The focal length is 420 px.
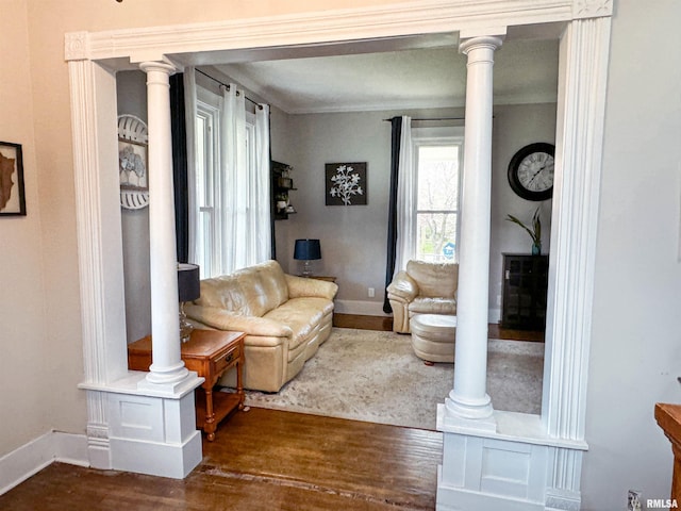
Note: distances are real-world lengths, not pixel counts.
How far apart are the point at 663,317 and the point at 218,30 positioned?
2.38m

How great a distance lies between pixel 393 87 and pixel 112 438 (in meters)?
4.31

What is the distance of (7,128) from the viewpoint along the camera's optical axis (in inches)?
84.7

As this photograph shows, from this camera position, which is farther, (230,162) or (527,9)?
(230,162)

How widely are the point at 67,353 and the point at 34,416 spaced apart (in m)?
0.39

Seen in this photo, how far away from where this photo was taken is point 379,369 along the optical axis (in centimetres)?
386

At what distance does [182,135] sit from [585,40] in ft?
9.04

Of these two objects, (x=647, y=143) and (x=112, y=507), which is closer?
(x=647, y=143)

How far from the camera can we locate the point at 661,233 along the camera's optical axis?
1721 millimetres

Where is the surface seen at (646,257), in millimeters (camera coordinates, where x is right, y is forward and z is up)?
(1278, 1742, -7)

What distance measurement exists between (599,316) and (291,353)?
7.56 feet

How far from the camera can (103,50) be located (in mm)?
2145

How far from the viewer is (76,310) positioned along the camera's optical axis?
2330 mm

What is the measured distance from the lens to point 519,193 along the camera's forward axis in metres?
5.41

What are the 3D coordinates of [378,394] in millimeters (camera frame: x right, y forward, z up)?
(303, 3344, -1113)

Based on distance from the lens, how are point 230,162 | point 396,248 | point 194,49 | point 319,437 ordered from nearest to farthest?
point 194,49 < point 319,437 < point 230,162 < point 396,248

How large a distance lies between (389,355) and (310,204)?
8.75 feet

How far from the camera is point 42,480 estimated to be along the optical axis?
7.48 ft

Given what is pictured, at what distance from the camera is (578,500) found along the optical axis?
6.08ft

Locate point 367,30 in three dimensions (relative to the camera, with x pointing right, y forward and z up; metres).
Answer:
(0.12, 1.88, 1.01)

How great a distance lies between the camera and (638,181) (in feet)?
5.64

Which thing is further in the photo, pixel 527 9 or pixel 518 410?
pixel 518 410

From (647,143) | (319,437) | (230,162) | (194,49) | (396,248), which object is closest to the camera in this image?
(647,143)
